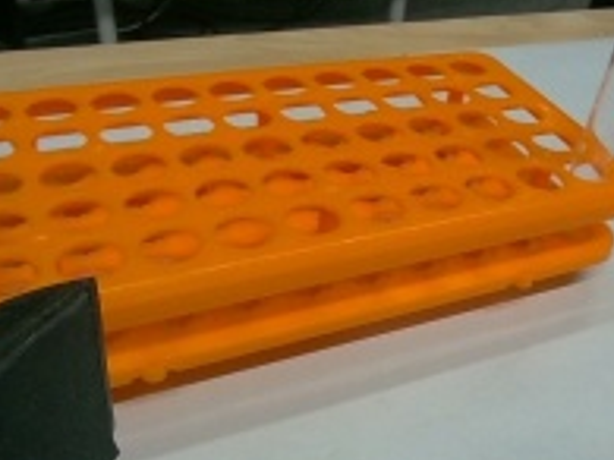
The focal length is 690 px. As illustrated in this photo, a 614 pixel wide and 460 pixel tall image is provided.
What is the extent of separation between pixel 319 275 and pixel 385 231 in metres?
0.026

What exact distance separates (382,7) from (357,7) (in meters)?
0.082

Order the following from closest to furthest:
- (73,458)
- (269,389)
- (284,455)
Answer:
(73,458)
(284,455)
(269,389)

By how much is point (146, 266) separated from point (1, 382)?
5.21 inches

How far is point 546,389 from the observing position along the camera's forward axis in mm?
230

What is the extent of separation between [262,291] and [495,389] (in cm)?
8.9

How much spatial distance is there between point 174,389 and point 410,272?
88 mm

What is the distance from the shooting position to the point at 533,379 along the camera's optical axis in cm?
23.3

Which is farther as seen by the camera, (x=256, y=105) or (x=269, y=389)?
(x=256, y=105)

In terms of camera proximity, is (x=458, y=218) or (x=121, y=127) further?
(x=121, y=127)

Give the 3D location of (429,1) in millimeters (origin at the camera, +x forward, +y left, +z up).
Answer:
(2346, -420, 770)

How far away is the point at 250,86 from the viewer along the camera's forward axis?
291 millimetres

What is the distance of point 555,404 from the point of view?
0.734 ft

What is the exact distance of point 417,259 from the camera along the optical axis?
0.225 metres

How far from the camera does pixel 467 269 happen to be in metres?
0.244

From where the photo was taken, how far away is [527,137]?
0.272 meters

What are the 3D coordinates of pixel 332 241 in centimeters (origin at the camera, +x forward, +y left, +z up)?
(21.3, -0.8, -0.4)

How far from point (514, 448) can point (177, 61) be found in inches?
13.47

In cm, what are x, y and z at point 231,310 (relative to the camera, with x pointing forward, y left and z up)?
(21.7, 2.3, -2.5)

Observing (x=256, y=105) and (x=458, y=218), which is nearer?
(x=458, y=218)

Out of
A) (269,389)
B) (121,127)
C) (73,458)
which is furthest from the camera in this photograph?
(121,127)

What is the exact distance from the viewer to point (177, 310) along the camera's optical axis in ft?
0.659

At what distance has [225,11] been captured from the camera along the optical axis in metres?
2.111
